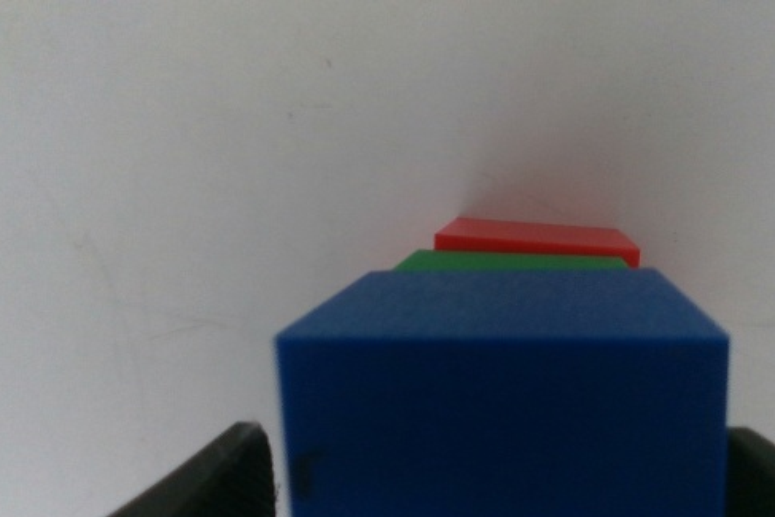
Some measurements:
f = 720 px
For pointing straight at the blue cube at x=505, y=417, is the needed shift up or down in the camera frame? up
